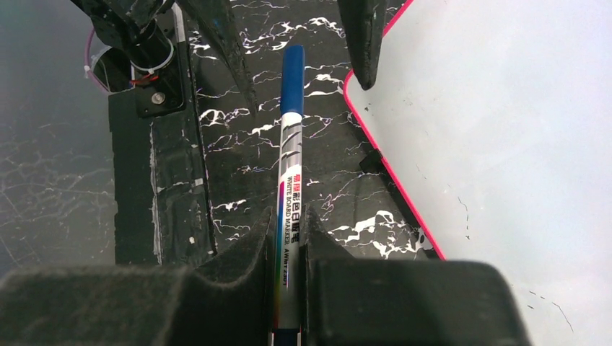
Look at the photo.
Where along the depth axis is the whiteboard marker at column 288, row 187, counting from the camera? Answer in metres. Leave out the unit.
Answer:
0.133
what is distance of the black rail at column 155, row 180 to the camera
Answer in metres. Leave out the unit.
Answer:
0.411
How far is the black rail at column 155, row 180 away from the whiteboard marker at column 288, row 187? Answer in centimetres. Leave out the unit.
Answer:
33.7
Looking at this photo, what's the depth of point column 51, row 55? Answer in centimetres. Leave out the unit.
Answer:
49.7
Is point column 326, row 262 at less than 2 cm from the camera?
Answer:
no
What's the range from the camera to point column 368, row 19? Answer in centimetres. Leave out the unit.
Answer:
14.0
